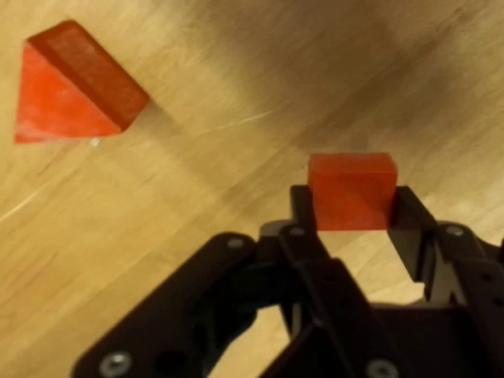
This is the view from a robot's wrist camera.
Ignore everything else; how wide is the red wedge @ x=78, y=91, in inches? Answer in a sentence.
To fit around the red wedge @ x=78, y=91, the fingers should spread 1.8 in.
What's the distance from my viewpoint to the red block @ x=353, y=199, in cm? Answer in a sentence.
From the viewpoint of this photo, the red block @ x=353, y=199 is 16.3 cm away.
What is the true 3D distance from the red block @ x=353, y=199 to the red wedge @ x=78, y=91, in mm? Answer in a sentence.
The direct distance between the red block @ x=353, y=199 and the red wedge @ x=78, y=91 works out to 113 mm.
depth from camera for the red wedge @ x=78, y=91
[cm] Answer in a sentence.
Looking through the camera, the red wedge @ x=78, y=91 is about 15.4 cm away.
